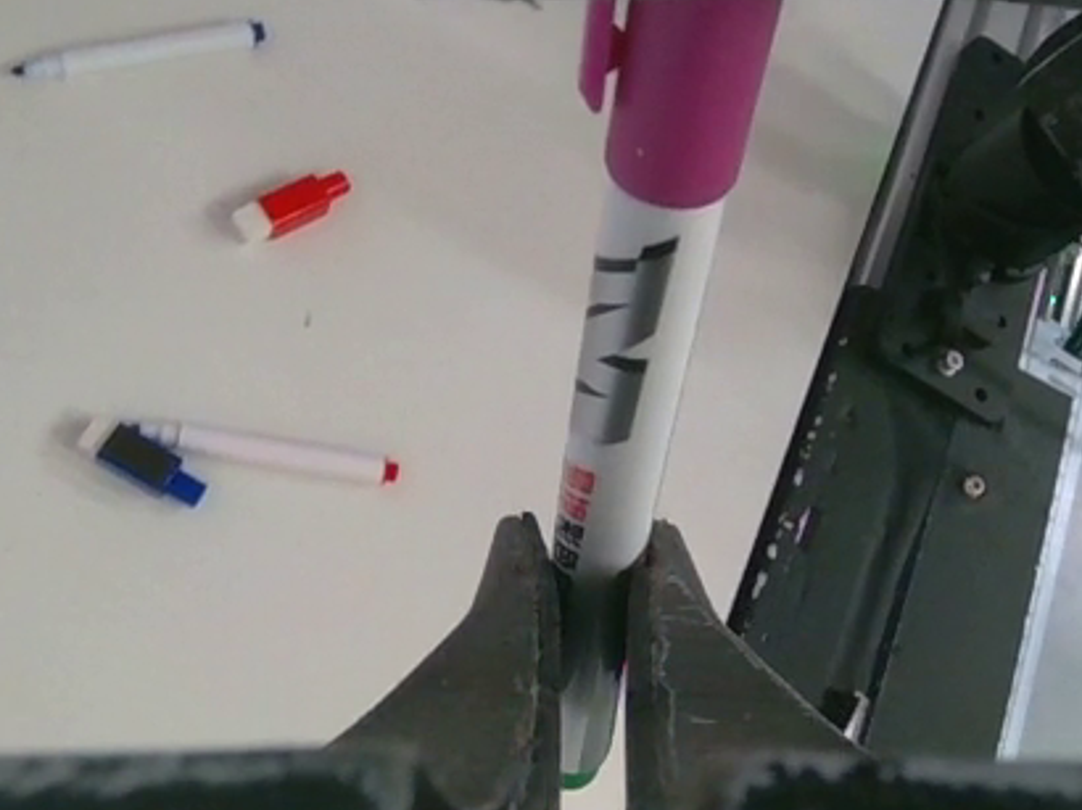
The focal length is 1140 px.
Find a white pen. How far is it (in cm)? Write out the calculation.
Pixel: (207, 441)
Opposite edges: (142, 432), (400, 473)
Apparent span = √((400 - 142)² + (473 - 432)²) = 261 px
Physical span ≈ 8.3 cm
Distance from the camera = focal length × physical span / apparent span = 1140 × 8.3 / 261 = 36.3 cm
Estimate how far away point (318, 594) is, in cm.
37.0
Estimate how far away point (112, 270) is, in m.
0.375
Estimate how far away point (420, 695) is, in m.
0.088
